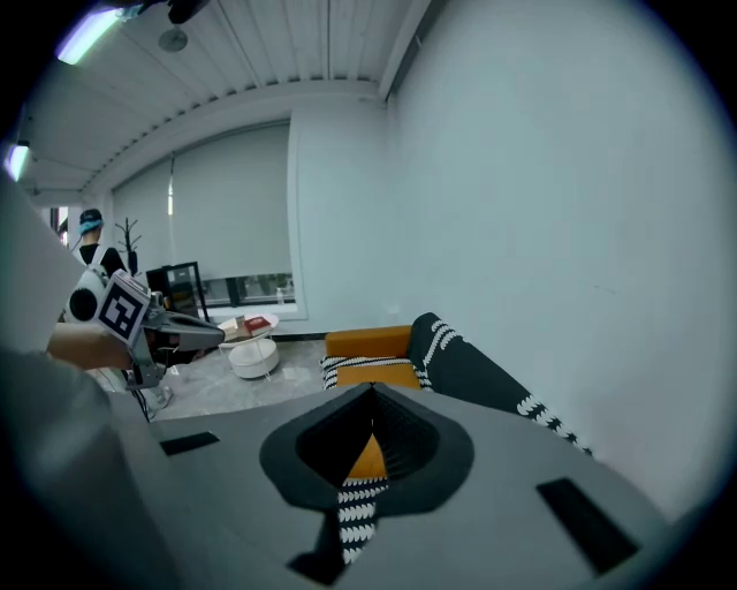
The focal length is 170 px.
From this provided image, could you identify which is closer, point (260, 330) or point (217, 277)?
point (260, 330)

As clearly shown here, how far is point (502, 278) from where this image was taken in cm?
53.7

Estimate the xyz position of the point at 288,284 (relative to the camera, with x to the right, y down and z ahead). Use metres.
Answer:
(-0.966, -0.133, 1.880)

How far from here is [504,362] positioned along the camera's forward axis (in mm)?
516

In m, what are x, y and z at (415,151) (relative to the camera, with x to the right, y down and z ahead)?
(0.316, -1.074, 1.060)

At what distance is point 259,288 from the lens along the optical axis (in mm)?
1865

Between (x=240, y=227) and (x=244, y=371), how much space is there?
142.0 cm

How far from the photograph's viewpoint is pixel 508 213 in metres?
0.47

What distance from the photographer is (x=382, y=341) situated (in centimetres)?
105.9

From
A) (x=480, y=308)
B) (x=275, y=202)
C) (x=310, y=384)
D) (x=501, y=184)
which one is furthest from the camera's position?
(x=275, y=202)

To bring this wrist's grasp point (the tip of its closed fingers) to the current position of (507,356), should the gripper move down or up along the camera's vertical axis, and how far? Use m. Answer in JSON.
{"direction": "down", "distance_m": 0.163}

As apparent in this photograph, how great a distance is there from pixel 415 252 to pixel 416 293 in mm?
294

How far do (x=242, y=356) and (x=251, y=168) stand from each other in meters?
1.84

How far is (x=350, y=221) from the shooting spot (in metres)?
1.57

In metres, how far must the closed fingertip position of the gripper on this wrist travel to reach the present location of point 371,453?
0.50

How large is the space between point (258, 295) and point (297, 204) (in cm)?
116.8

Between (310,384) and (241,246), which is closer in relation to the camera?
(310,384)

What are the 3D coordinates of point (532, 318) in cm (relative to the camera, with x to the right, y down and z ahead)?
(49.2, 7.1, 42.2)

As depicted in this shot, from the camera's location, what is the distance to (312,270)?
1650 millimetres

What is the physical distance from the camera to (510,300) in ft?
1.67

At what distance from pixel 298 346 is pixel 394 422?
192.3cm

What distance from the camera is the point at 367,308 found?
1827mm

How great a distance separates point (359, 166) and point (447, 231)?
1.20m

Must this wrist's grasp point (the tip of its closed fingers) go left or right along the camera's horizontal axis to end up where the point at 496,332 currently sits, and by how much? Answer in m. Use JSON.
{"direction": "right", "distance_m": 0.473}

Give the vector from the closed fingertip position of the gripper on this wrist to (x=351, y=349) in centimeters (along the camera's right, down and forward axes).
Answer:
(-12.0, 27.7, 92.2)

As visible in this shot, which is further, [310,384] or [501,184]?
[310,384]

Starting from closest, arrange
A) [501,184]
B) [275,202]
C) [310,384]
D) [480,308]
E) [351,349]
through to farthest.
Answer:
[501,184] → [480,308] → [351,349] → [310,384] → [275,202]
